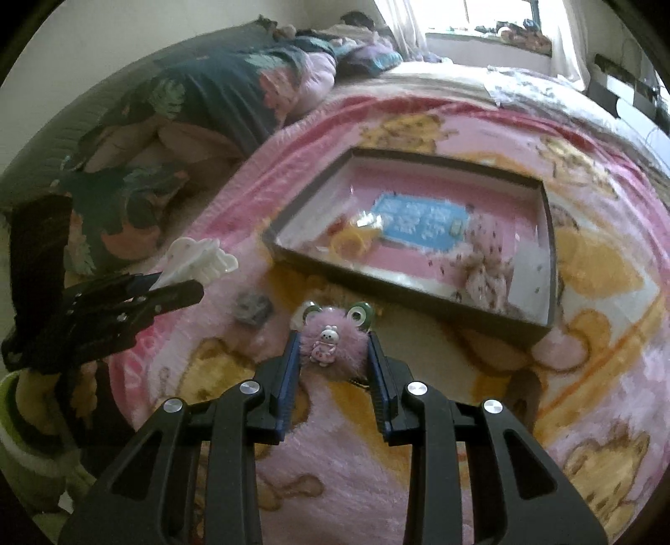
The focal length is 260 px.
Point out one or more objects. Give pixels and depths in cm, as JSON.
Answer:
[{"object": "shallow dark-rimmed box", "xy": [418, 302], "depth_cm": 20.4}, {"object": "blue card", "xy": [418, 224], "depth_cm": 28.3}, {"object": "fuzzy pink pom-pom hair clip", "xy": [330, 342], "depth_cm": 11.1}]

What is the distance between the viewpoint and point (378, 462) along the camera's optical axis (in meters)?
0.147

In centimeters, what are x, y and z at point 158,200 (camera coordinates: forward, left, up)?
(41.1, 34.5, 15.0)

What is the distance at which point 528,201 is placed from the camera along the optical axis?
26.1 cm

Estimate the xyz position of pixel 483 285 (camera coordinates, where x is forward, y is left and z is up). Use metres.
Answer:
(0.187, -0.125, -0.008)

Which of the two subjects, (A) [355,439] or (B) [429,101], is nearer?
(A) [355,439]

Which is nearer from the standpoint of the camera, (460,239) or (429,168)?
(460,239)

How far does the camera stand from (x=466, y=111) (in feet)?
1.541

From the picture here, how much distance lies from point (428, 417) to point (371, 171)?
380mm

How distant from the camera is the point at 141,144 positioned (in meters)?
0.450

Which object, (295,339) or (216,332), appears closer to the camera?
(295,339)

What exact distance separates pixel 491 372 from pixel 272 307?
218 mm

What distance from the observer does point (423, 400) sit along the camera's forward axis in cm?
6.9

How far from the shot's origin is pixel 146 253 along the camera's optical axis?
1.422 feet

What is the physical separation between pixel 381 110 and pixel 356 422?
2.116 ft

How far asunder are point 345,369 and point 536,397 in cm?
15.0

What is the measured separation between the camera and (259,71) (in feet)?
1.387

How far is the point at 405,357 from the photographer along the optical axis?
0.655ft
